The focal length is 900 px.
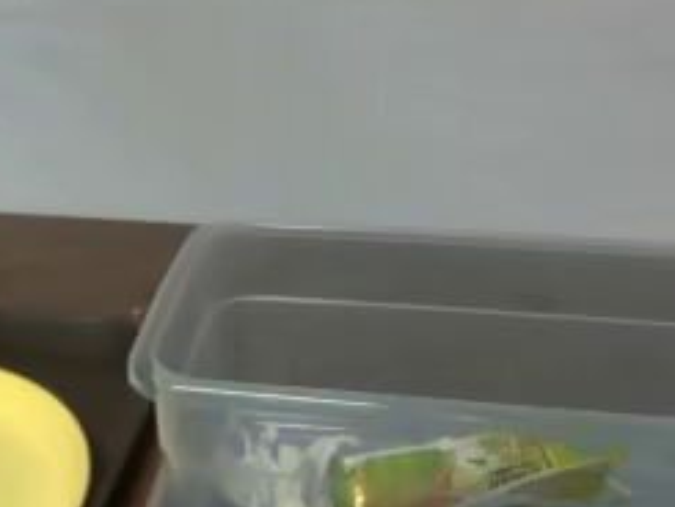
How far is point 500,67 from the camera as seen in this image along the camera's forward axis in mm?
564

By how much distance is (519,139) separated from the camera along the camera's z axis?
0.581 metres

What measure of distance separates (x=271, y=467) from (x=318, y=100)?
0.330 metres

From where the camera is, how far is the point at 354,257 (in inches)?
14.40

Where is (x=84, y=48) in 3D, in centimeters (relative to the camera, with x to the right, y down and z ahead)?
(-16.3, -13.1, 57.3)

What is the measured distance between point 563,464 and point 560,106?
0.943 feet

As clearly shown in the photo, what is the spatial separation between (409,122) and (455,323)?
0.235 metres

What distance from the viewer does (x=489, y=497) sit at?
12.46 inches

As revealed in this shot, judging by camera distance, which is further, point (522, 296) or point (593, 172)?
point (593, 172)

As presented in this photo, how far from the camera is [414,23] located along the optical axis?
0.556m

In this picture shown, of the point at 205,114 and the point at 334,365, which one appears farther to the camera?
the point at 205,114

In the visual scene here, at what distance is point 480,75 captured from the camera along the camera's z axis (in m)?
0.567

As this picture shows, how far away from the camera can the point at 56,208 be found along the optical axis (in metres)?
0.619

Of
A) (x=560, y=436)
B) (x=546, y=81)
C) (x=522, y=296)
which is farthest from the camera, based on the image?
(x=546, y=81)

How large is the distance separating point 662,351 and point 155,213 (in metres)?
0.358

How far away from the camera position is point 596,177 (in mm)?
588

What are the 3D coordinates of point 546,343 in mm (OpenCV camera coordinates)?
(84, 37, 376)

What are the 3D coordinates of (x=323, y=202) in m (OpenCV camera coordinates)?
(-0.011, -0.033, 0.606)

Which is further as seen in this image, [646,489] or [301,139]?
[301,139]

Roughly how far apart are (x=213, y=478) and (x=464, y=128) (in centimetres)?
34.3

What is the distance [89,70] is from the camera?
578mm

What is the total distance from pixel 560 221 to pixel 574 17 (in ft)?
0.412

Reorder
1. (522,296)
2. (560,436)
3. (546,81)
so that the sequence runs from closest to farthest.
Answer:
1. (560,436)
2. (522,296)
3. (546,81)
